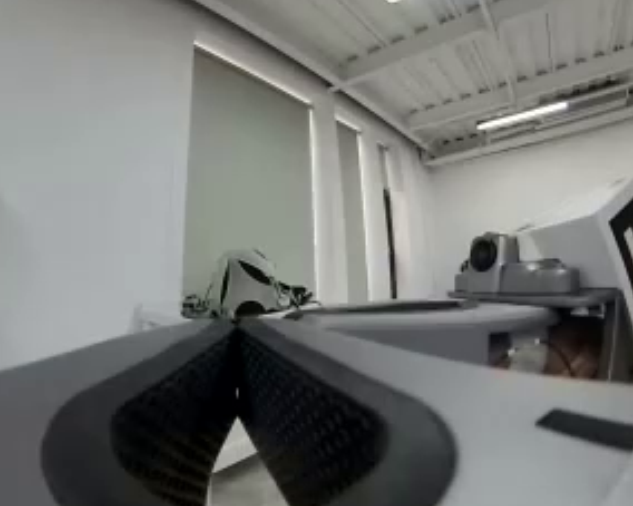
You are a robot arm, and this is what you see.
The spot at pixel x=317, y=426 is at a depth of 8 cm.
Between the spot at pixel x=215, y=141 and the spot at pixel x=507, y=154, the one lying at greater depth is the spot at pixel x=507, y=154.
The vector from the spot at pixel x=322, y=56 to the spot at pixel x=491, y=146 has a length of 342 cm.
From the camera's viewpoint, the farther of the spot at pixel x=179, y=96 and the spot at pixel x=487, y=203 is the spot at pixel x=487, y=203.
